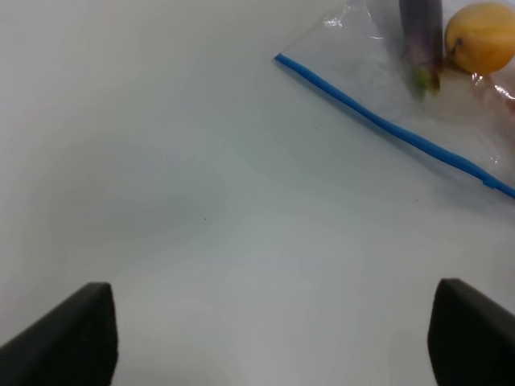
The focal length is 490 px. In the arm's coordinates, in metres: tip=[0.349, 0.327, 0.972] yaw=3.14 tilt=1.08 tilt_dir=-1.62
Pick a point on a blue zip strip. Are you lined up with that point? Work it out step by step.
Blue zip strip: pixel (437, 152)
Going straight down, the gripper lands: below the image
Error right in the image: about 0.147 m
Error up in the image: about 0.209 m
Image right, in the arm's axes = (cos(yaw), sin(yaw)) = (cos(3.14), sin(3.14)) = (-1.000, 0.002)
Image up, in the arm's axes = (-sin(yaw), cos(yaw)) = (-0.002, -1.000)
Move = error right * image right + error up * image up = 0.147 * (-1.000, 0.002) + 0.209 * (-0.002, -1.000) = (-0.147, -0.209) m
New position = tip + move = (0.349, 0.327) + (-0.147, -0.209) = (0.202, 0.118) m
Length of the move = sqrt((-0.147)^2 + (-0.209)^2) = 0.256 m
Lined up (within 0.02 m)? 0.256 >= 0.02, so no
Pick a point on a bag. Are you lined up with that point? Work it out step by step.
Bag: pixel (349, 55)
Going straight down, the gripper lands: below the image
Error right in the image: about 0.091 m
Error up in the image: about 0.322 m
Image right, in the arm's axes = (cos(yaw), sin(yaw)) = (cos(3.14), sin(3.14)) = (-1.000, 0.002)
Image up, in the arm's axes = (-sin(yaw), cos(yaw)) = (-0.002, -1.000)
Move = error right * image right + error up * image up = 0.091 * (-1.000, 0.002) + 0.322 * (-0.002, -1.000) = (-0.092, -0.322) m
New position = tip + move = (0.349, 0.327) + (-0.092, -0.322) = (0.257, 0.005) m
Length of the move = sqrt((-0.092)^2 + (-0.322)^2) = 0.335 m
Lined up (within 0.02 m)? 0.335 >= 0.02, so no
